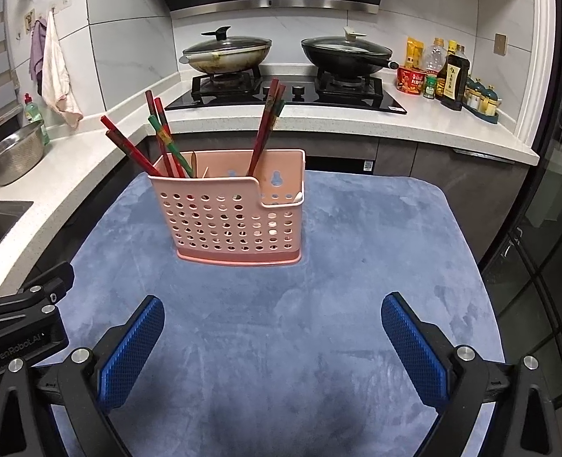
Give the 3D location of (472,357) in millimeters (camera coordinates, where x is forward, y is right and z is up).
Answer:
(59, 57, -38)

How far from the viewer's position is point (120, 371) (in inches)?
2.54

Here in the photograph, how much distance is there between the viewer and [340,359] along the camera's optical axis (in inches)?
10.93

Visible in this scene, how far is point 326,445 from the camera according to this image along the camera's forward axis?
0.21 metres

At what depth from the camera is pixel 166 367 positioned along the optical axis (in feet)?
0.87

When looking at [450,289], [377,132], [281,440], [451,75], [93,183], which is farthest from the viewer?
[451,75]

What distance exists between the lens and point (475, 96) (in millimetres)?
811

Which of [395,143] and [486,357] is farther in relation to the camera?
[395,143]

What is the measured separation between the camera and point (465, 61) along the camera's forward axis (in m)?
0.68

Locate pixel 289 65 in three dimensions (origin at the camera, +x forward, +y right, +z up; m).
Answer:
(1.036, 0.044, 0.717)

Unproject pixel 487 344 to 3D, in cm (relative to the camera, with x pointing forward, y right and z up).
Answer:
(26.2, 28.3, -15.9)

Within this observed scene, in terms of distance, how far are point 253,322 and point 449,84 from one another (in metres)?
1.06

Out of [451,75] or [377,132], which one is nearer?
[377,132]

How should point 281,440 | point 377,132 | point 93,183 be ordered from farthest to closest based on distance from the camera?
point 377,132 > point 93,183 > point 281,440

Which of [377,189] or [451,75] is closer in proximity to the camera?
[377,189]

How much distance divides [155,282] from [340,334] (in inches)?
10.34

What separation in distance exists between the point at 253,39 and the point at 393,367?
1.01m

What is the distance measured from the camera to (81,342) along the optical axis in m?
0.27

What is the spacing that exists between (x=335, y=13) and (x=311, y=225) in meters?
1.02

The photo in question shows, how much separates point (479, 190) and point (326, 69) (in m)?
0.68

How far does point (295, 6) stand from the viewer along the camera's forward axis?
0.82 metres

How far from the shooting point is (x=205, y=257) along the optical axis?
1.243 ft

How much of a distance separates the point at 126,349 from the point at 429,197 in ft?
1.82
